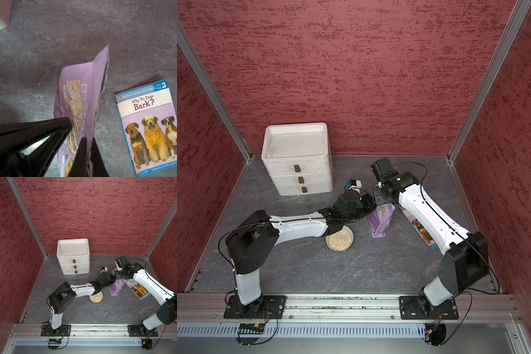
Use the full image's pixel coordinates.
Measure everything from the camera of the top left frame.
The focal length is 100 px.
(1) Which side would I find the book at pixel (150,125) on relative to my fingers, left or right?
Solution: Right.
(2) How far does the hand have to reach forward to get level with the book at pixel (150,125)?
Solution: 14.8 cm.
